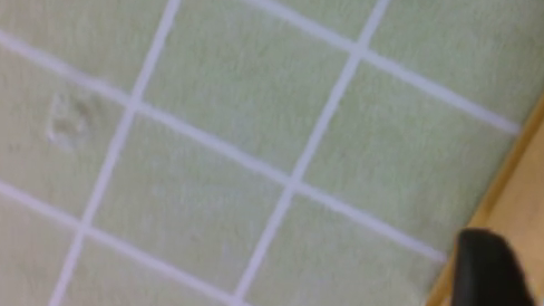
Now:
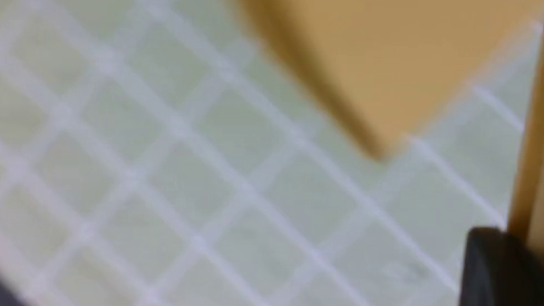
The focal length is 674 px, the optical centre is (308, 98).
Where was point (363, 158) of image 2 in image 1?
out of view
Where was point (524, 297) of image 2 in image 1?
on the gripper
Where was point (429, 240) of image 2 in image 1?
out of view
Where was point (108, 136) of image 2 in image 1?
out of view
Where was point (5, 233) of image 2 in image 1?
out of view
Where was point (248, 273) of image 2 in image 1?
out of view
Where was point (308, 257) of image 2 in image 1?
out of view
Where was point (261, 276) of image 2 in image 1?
out of view
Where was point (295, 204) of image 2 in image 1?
out of view
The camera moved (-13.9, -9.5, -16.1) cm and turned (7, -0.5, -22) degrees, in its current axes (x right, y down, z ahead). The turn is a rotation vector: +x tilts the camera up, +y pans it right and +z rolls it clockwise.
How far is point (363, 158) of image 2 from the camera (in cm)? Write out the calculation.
Same point in image 1: out of view, so can't triangulate
Estimated depth: about 35.3 cm
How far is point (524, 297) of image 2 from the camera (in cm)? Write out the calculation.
Same point in image 1: it moves with the camera, so can't triangulate
Estimated depth: about 9.2 cm
